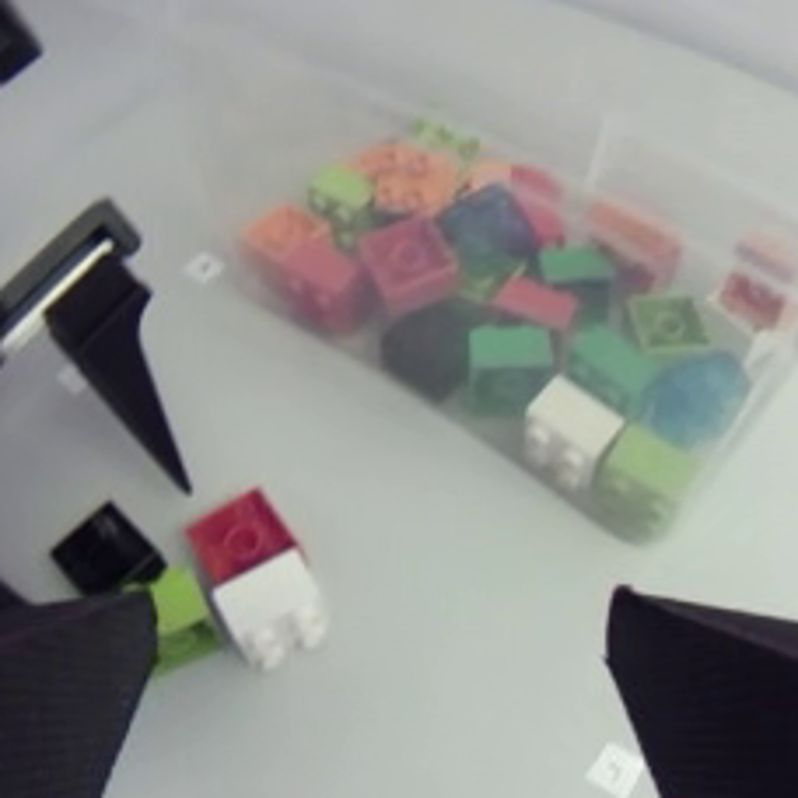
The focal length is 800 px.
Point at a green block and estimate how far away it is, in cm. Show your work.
Position in the image: (607, 369)
Edge pixels: (573, 342), (646, 391)
Size in pixels = √((646 − 573)² + (391 − 342)²) = 88 px
Physical size ≈ 2.6 cm
Distance = focal length × physical size / size in pixels = 800 × 2.6 / 88 = 23.6 cm
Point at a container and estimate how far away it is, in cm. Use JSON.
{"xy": [575, 152], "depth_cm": 15.6}
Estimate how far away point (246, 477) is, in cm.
31.6
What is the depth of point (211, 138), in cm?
28.8
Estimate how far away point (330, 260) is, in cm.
29.6
